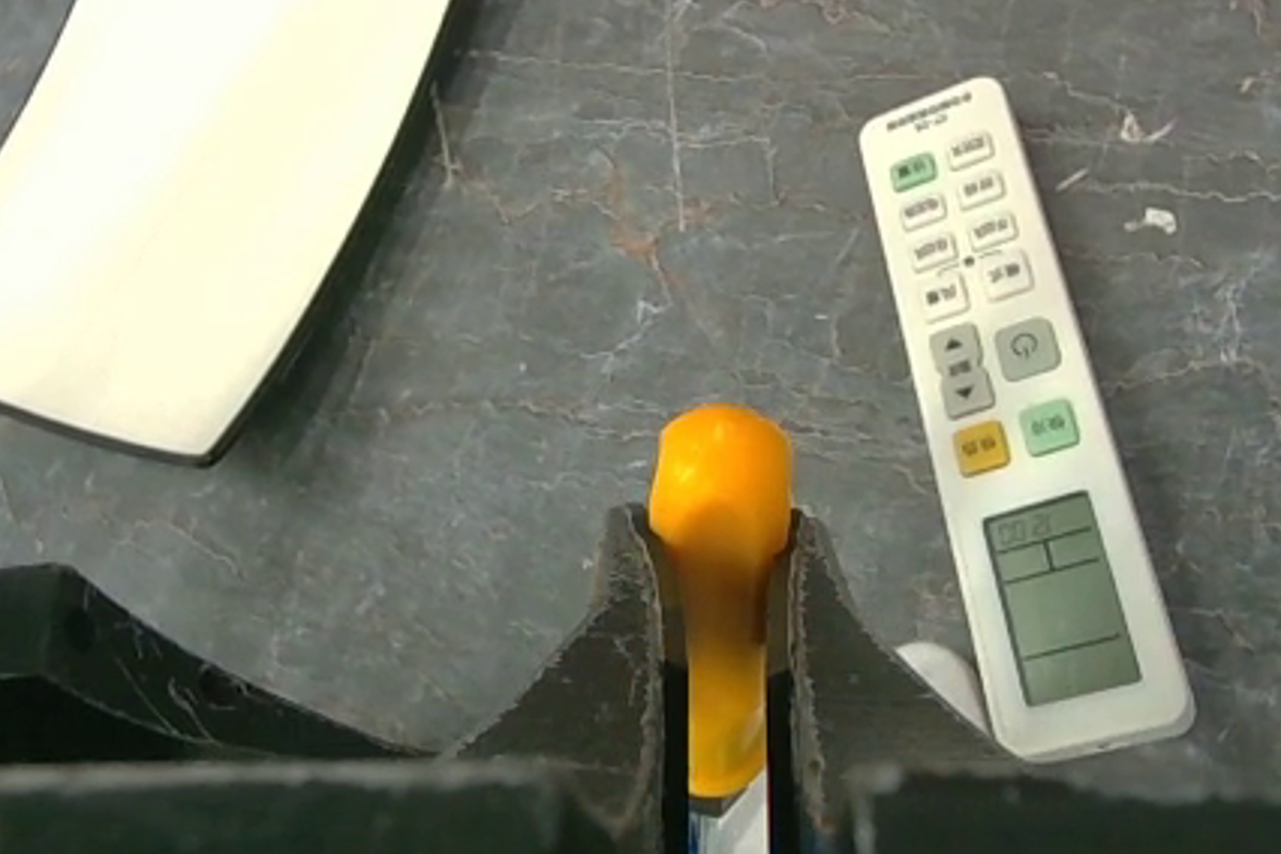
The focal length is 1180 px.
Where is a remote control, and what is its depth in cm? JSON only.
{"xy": [1078, 660], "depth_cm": 21.5}
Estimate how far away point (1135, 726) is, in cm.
20.7
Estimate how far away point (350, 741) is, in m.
0.235
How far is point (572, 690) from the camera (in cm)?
9.5
